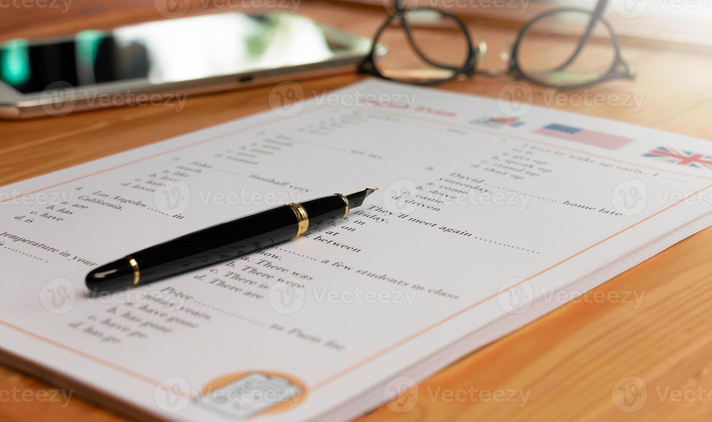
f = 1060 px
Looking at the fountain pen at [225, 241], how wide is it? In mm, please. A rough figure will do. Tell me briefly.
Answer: About 13 millimetres.
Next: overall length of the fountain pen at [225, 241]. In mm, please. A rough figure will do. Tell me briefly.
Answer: About 112 millimetres.
